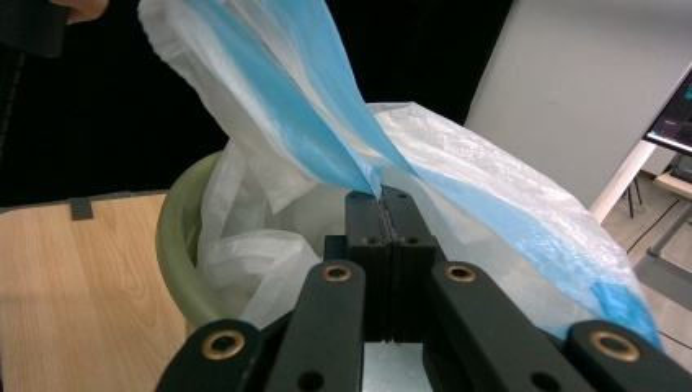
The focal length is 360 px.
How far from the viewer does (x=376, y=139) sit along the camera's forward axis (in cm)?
13.9

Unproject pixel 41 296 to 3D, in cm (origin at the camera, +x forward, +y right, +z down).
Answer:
(31.7, -27.3, 9.1)

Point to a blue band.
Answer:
[302,123]

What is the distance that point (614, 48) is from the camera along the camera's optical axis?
1439 millimetres

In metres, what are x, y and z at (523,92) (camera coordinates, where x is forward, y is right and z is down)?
(1.704, 0.859, -0.498)

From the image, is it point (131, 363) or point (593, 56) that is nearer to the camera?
point (131, 363)

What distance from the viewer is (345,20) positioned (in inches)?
55.02

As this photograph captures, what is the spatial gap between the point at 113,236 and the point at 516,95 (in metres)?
1.806

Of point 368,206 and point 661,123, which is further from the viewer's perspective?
point 661,123

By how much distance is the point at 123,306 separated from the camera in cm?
33.1

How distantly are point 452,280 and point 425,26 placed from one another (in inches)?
63.36

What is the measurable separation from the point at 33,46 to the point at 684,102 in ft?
6.315

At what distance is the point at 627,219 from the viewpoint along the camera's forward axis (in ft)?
10.369

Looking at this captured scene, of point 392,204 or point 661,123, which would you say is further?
point 661,123

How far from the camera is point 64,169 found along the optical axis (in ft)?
3.562

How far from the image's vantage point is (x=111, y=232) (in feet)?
1.344

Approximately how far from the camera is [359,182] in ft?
0.405

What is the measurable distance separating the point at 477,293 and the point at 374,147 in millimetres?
86
